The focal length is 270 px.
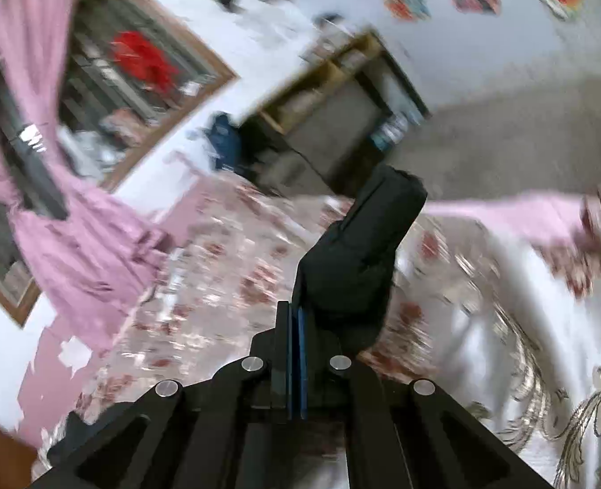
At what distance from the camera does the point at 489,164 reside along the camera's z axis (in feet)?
3.286

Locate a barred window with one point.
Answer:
(108, 81)

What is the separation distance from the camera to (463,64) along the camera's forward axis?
1252 millimetres

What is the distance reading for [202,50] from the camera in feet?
3.946

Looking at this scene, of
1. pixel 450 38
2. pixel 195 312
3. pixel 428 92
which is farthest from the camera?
pixel 428 92

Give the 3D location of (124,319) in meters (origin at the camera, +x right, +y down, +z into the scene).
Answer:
(-0.795, 0.345, 1.034)

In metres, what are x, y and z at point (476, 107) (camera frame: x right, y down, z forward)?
(1.178, -0.899, 1.381)

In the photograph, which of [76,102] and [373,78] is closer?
[76,102]

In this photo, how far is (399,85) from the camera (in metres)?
1.626

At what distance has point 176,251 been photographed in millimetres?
1145

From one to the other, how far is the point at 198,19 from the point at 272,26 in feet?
1.621

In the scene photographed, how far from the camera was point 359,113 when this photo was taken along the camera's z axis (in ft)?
5.504

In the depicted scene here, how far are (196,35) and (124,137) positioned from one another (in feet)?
2.442

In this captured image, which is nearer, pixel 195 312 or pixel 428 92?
pixel 195 312

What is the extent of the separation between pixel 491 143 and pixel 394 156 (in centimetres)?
66.3

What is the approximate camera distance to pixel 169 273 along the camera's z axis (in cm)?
99.6

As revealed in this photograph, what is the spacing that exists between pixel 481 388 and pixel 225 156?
1103 millimetres

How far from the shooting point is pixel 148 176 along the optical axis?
43.97 inches
